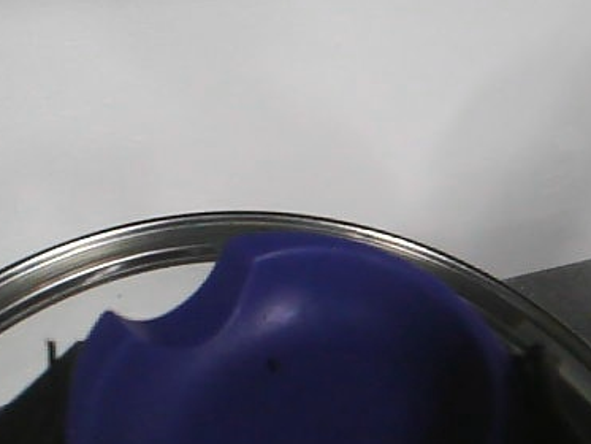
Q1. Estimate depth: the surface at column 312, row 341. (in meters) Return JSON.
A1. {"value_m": 0.105}

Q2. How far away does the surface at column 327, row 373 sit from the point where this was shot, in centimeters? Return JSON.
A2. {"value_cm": 10.3}

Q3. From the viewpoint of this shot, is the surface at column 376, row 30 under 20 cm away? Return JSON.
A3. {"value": false}

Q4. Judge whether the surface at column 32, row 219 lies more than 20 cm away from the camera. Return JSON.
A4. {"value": true}

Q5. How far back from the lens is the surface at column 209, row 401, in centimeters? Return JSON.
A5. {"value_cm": 9.9}

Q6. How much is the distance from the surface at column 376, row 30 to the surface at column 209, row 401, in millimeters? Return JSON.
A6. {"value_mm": 306}

